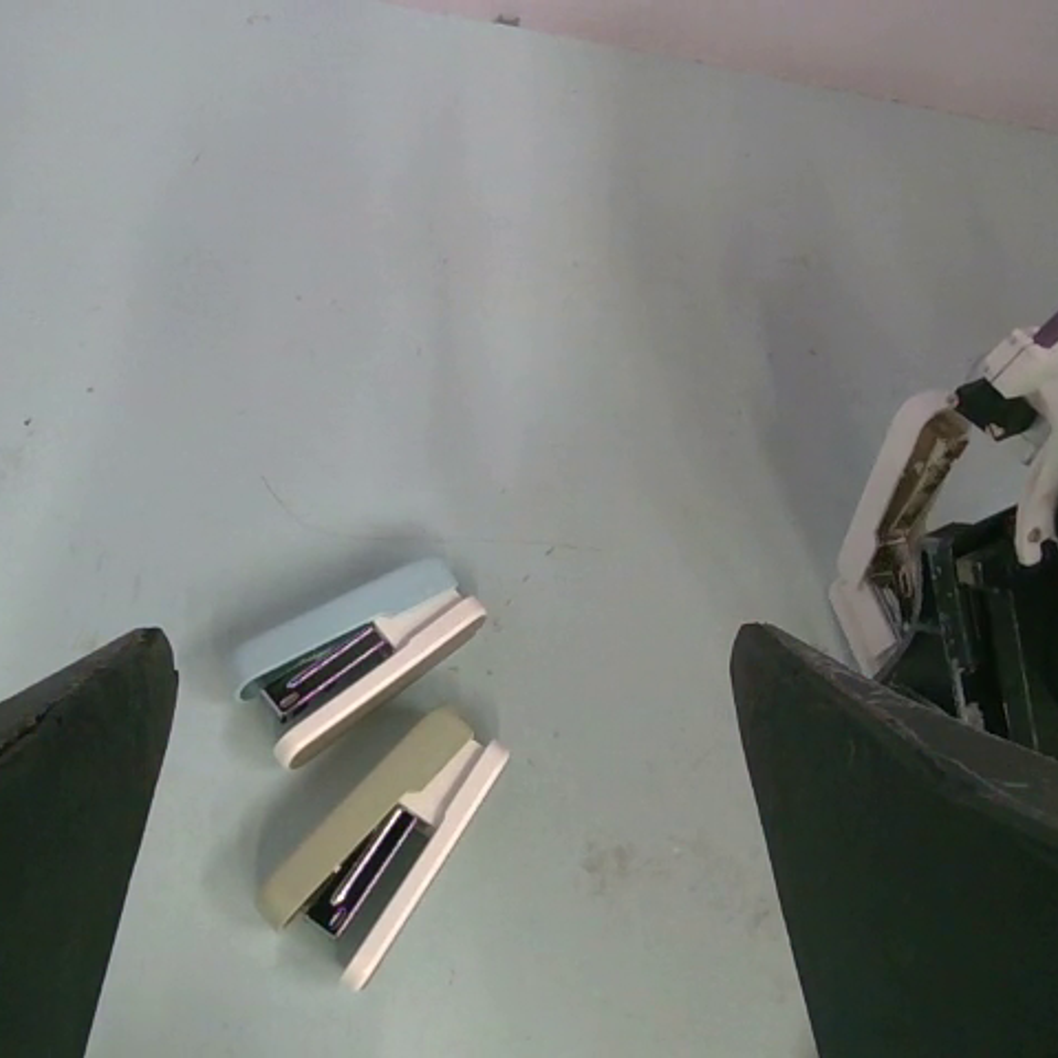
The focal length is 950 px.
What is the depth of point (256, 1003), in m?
0.34
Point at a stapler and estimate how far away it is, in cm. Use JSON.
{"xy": [386, 838], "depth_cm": 35.1}
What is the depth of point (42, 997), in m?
0.10
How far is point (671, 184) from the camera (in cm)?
58.3
